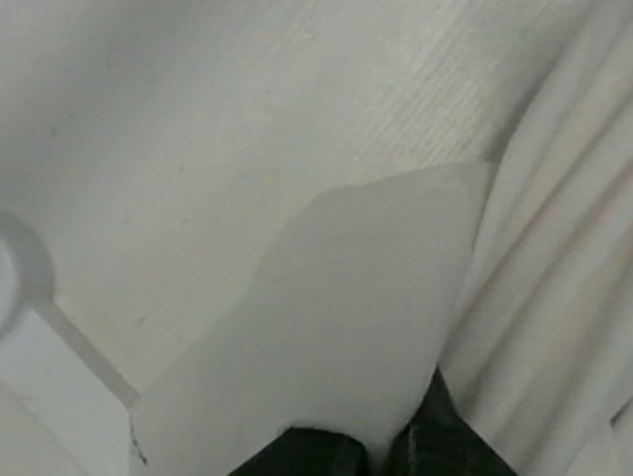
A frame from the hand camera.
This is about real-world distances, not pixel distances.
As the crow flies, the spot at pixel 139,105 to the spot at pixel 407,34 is 112 mm.
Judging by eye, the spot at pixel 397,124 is 300 mm from the camera.
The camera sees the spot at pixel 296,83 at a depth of 305 mm.
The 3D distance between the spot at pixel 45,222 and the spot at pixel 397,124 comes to 150 mm.
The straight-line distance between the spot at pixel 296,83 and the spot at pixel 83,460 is 172 mm.
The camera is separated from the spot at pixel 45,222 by 317 mm.
